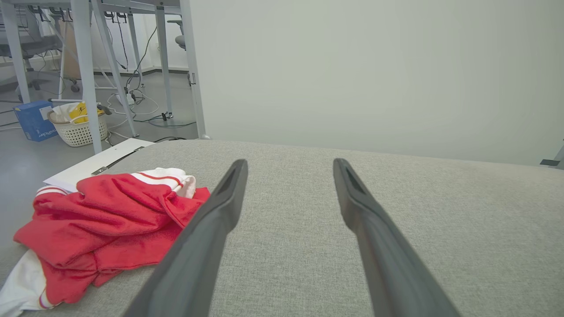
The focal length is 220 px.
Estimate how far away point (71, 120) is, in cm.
110.2
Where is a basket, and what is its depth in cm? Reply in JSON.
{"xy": [73, 131], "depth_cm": 110.2}
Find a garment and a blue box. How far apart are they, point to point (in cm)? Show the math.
Garment: at (102, 230), depth ≈ 19.2 cm
Blue box: at (42, 129), depth ≈ 115.5 cm
Offset in the image plane ≈ 121.2 cm
Depth offset = 115.5 - 19.2 = 96.3 cm
Total distance = √(offset in the image plane² + depth offset²) = √(121.2² + 96.3²) = 154.8 cm
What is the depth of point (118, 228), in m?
0.20
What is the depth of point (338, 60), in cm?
58.7
